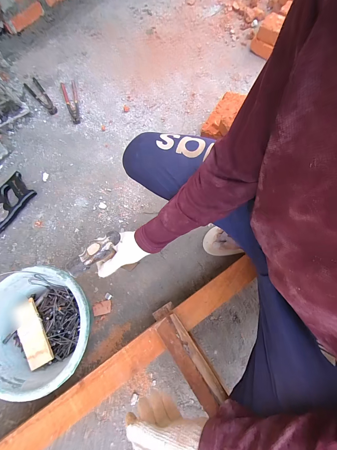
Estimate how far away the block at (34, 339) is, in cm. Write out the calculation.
Opposite edges: (21, 304), (43, 365)
Physical span parallel to the image plane ≈ 15.8 cm
Span in the image = √((43 − 21)² + (365 − 304)²) = 65 px
Focal length ≈ 220 px
Depth = focal length × physical span ÷ span in the image = 220 × 15.8 ÷ 65 = 53.5 cm
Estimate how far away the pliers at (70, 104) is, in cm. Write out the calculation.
Opposite edges: (63, 83), (75, 124)
Physical span parallel to the image plane ≈ 17.4 cm
Span in the image = √((75 − 63)² + (124 − 83)²) = 43 px
Depth = focal length × physical span ÷ span in the image = 220 × 17.4 ÷ 43 = 89.0 cm
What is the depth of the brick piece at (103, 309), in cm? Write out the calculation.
Opposite edges: (92, 308), (111, 308)
Physical span parallel to the image plane ≈ 5.5 cm
Span in the image = 111 − 92 = 19 px
Depth = focal length × physical span ÷ span in the image = 220 × 5.5 ÷ 19 = 63.7 cm
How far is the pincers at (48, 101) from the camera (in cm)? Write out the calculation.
Opposite edges: (32, 78), (57, 112)
Physical span parallel to the image plane ≈ 17.0 cm
Span in the image = √((57 − 32)² + (112 − 78)²) = 42 px
Depth = focal length × physical span ÷ span in the image = 220 × 17.0 ÷ 42 = 89.0 cm
